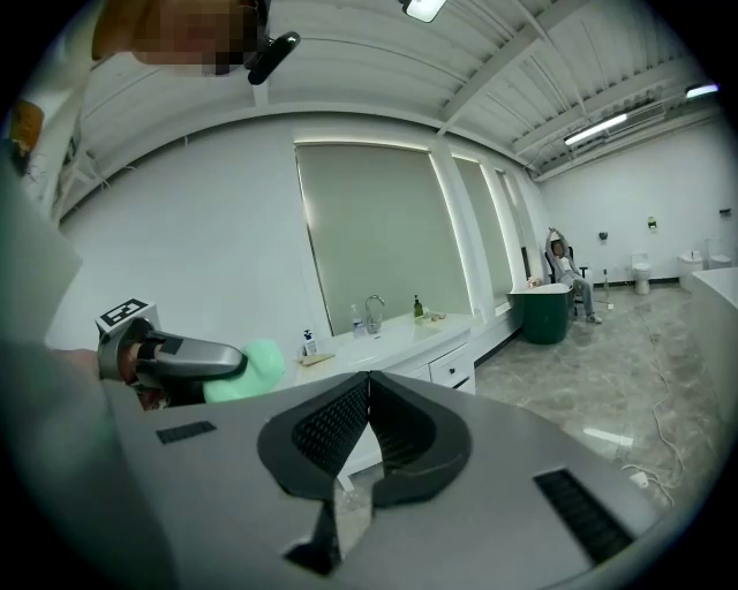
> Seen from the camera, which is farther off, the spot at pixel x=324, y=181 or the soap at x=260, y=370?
The spot at pixel x=324, y=181.
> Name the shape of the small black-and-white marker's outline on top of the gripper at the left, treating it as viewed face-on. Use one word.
Square
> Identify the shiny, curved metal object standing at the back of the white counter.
It is a faucet.
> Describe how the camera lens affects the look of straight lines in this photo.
The wide-angle lens makes straight lines look curved, especially toward the edges.
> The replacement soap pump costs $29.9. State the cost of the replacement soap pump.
$29.9
